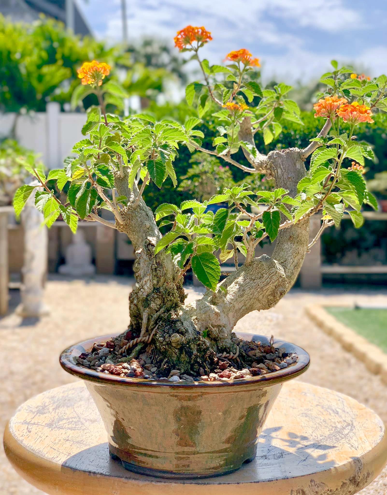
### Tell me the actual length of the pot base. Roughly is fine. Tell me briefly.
I'd guess 17 cm.

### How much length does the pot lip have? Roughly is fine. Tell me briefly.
Estimated 29 cm.

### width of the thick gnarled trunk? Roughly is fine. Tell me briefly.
Around 24 cm, I'd say.

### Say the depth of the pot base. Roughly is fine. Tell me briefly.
Depth: 98 cm.

